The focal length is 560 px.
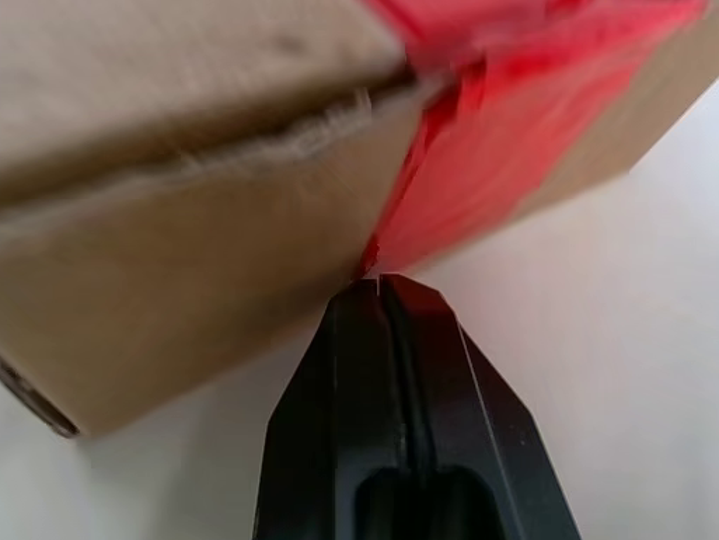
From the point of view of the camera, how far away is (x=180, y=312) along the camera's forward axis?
0.066m

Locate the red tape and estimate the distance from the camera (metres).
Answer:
(515, 111), 0.071 metres

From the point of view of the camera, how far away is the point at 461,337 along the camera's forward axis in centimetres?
7.0

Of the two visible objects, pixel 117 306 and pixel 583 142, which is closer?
pixel 117 306

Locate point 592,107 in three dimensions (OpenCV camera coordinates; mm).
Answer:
(36, -26, 86)

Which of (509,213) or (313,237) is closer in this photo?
(313,237)

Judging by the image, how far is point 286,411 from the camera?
62 mm

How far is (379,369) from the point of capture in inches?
2.52

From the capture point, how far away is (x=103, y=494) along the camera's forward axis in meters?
0.079

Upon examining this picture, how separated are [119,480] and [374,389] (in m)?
0.044

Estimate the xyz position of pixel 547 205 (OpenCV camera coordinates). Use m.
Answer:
(0.042, -0.014, 0.122)

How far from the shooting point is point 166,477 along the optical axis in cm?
8.0

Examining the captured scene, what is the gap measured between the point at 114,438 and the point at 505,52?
7.5cm

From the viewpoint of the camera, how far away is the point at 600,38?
71 millimetres

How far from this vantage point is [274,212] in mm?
60

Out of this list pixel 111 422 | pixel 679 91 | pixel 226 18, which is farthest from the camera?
pixel 679 91

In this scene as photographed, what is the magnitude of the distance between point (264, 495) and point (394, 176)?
3.9 centimetres

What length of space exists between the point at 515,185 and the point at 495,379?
41 millimetres
